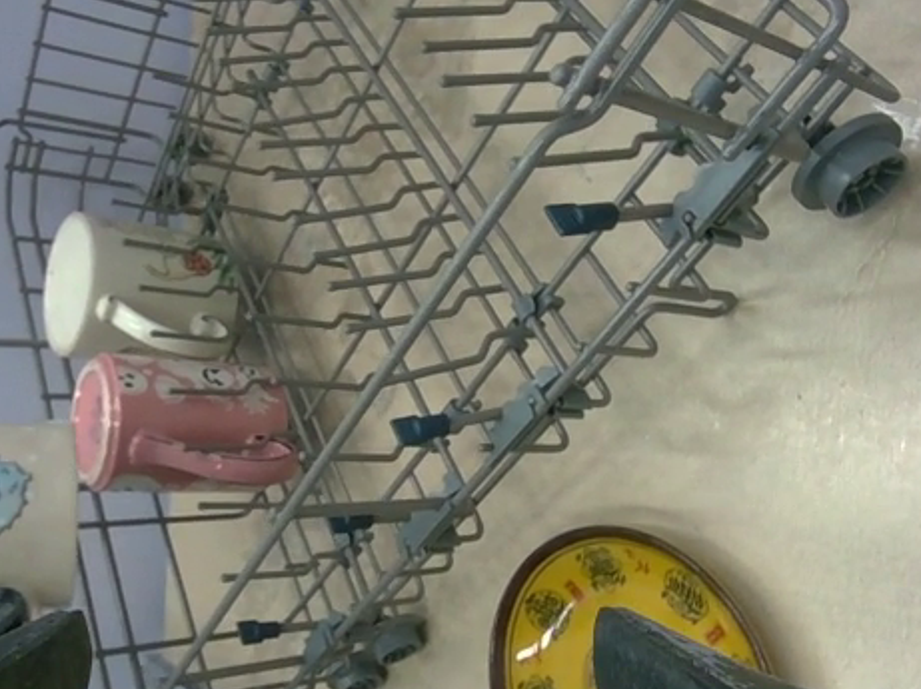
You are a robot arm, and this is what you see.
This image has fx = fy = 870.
Which answer, left or right, is the mistaken side of the gripper where the pink mug sits in the camera view?
Answer: right
From the camera's view, which side of the gripper is the pink mug not on, right or left?
Answer: right
